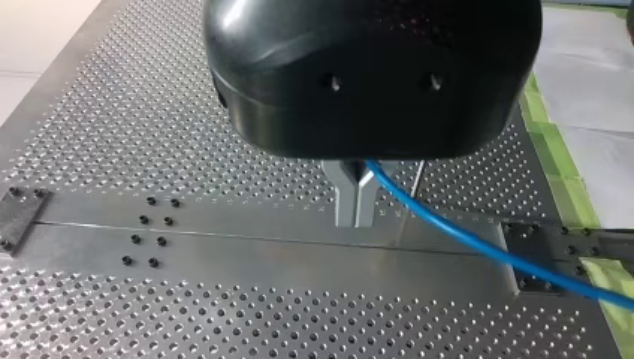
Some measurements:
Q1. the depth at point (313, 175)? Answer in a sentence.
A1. Point (313, 175) appears at a camera distance of 62.6 centimetres.

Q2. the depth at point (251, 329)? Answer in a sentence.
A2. Point (251, 329) appears at a camera distance of 47.4 centimetres.

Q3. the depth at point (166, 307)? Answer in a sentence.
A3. Point (166, 307) appears at a camera distance of 48.8 centimetres.

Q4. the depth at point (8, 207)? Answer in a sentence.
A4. Point (8, 207) appears at a camera distance of 55.9 centimetres.

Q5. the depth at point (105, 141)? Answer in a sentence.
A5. Point (105, 141) appears at a camera distance of 65.1 centimetres.

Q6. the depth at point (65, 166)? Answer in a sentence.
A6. Point (65, 166) appears at a camera distance of 61.4 centimetres.

